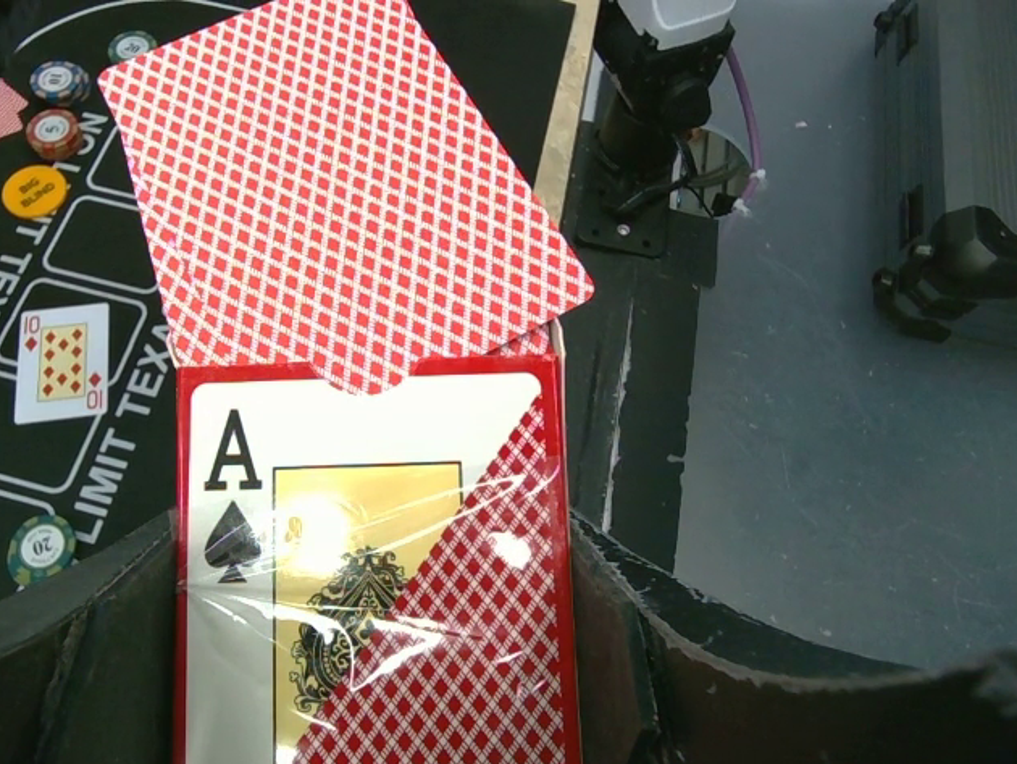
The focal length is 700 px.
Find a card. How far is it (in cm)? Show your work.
Pixel: (65, 331)
Edge pixels: (18, 364), (108, 364)
Apparent size = 108 − 18 = 90 px
True size ≈ 6.4 cm
Depth = focal length × true size ÷ apparent size = 700 × 6.4 ÷ 90 = 49.8 cm
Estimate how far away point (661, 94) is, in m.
0.477
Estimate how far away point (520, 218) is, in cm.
12.4
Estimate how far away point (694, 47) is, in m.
0.440
